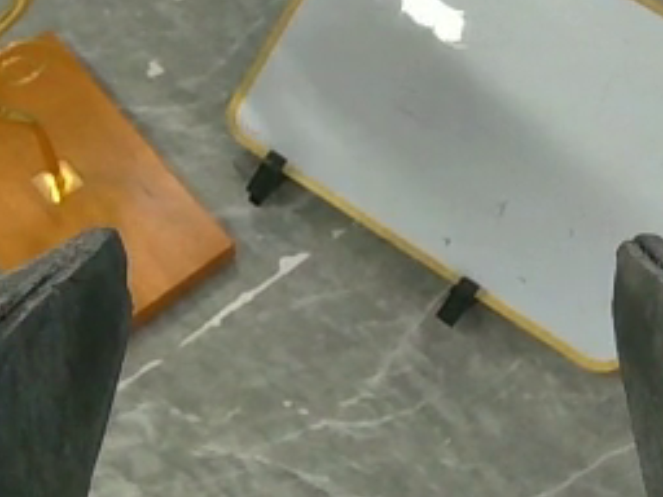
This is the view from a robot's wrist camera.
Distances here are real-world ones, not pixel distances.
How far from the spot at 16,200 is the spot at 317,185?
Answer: 18.7 centimeters
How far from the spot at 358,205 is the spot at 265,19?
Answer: 18.4 centimeters
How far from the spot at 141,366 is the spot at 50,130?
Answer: 16.8 centimeters
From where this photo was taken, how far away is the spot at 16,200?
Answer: 65.1 centimeters
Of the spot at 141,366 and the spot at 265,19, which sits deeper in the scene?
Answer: The spot at 265,19
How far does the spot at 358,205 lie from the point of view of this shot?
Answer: 65.0 centimeters
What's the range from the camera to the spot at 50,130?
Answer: 67.3 centimeters
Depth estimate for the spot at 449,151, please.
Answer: 63.3 centimeters
